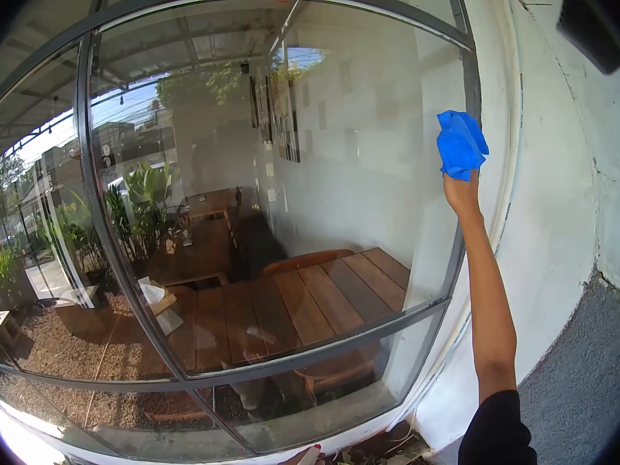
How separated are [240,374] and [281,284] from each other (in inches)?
19.45

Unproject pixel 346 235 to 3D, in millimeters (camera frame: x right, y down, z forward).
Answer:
(212, 15, 1375)

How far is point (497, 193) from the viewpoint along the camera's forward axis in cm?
42.6

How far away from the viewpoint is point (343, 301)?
0.76 meters

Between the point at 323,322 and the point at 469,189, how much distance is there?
545 millimetres

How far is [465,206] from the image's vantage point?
30.2 centimetres

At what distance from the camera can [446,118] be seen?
0.29m

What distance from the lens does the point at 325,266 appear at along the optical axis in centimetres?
94.9

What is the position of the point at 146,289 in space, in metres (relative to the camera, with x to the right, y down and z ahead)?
(-0.514, 0.179, 0.604)

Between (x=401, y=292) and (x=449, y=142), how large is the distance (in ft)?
2.02

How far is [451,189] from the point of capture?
12.13 inches

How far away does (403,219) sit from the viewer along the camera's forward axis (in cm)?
89.4

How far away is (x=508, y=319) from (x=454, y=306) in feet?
0.99

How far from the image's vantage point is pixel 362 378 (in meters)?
1.20

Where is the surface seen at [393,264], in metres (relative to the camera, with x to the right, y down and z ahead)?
(0.343, 0.130, 0.932)

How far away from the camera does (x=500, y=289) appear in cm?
26.1

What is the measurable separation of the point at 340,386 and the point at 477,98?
145.3 cm
